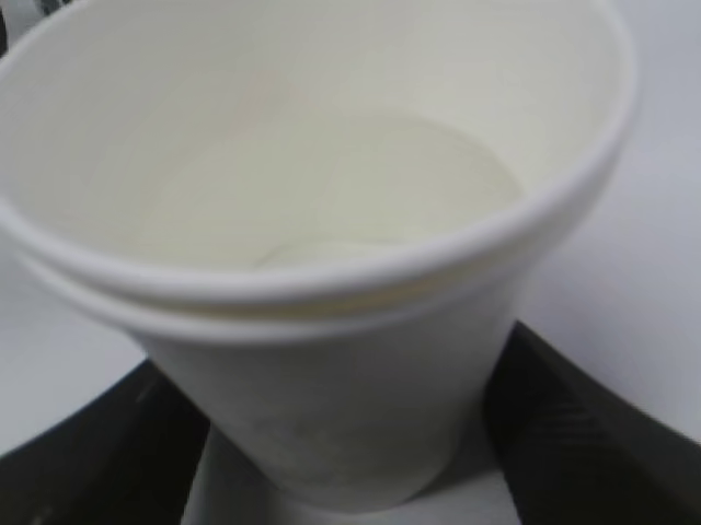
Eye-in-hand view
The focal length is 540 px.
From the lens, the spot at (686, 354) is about 13.7 centimeters away.
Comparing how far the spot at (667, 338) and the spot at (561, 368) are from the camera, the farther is the spot at (667, 338).
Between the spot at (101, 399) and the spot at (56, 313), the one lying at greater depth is the spot at (56, 313).
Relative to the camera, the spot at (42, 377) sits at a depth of 15.4 centimeters.
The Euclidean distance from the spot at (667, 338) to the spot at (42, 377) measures 17.1 centimeters.
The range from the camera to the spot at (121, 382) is 9.2 centimeters.
